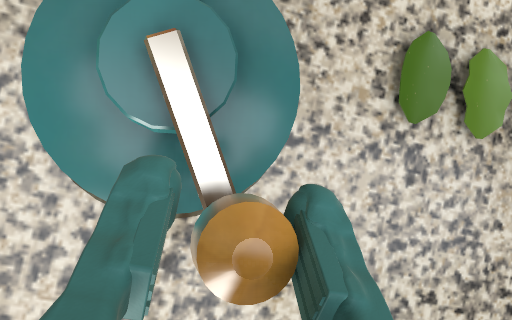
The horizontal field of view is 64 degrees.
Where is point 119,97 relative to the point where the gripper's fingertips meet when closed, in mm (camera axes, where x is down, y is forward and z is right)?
(-34, 14, -38)

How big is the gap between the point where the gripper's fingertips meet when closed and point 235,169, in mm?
55

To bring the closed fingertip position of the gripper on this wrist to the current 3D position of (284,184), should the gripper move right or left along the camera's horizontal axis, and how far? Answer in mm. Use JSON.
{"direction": "right", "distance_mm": 32}

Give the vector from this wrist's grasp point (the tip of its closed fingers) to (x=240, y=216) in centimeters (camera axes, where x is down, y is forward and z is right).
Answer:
(0.1, -2.2, 0.4)

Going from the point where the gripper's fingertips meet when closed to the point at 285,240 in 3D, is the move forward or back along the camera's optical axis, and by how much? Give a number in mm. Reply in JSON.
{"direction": "back", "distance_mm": 20}

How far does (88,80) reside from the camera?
0.526ft

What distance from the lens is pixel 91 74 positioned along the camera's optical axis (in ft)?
0.53

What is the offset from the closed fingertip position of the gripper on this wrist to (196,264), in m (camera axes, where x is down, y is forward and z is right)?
(0.013, -0.020, -0.008)

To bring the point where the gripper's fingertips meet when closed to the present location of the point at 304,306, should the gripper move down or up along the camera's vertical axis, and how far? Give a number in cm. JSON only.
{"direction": "down", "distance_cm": 2.3}

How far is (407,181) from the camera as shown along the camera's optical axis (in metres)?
0.37

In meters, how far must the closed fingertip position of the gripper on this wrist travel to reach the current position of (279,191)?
0.23

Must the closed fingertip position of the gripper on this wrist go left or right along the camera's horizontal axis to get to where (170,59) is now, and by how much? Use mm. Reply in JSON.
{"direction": "left", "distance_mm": 20}

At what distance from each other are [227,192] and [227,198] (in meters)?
0.03

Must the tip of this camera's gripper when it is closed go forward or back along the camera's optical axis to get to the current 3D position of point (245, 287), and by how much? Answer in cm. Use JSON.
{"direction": "back", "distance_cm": 2.4}

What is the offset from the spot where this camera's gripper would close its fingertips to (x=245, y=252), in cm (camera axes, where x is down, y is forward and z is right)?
(0.9, -2.5, 0.5)

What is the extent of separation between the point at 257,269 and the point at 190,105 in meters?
0.06

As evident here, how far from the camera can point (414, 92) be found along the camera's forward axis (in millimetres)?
370

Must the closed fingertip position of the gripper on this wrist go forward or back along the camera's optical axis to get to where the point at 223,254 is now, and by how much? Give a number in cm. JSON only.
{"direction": "back", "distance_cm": 2.5}

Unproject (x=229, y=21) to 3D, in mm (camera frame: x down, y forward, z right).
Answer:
(-58, 171, -11)
